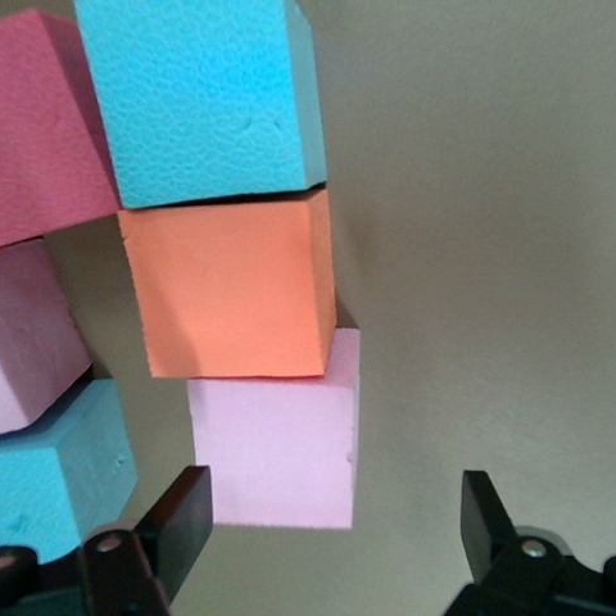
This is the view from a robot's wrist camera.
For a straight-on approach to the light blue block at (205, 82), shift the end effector 3.7 cm left and 13.0 cm up.
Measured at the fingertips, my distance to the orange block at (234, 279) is 8.1 cm.
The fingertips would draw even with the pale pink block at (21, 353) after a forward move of 2.6 cm.
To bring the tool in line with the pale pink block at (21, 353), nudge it left.
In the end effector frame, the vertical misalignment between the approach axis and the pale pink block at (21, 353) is 4.5 cm up.
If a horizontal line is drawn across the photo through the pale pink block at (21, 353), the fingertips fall below it.
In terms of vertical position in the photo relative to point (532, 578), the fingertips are further up.
